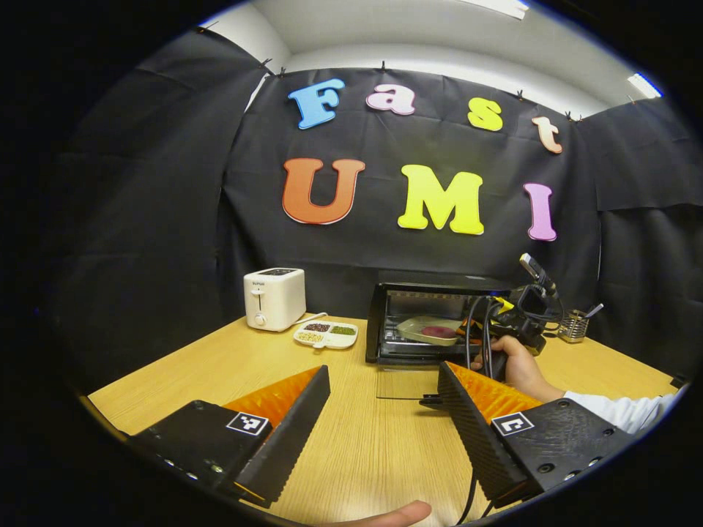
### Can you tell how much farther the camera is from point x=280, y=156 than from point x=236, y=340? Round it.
0.30 m

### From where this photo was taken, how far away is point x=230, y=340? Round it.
0.47 m

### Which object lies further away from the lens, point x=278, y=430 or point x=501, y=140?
point x=501, y=140

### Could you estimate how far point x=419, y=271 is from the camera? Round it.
0.77 m

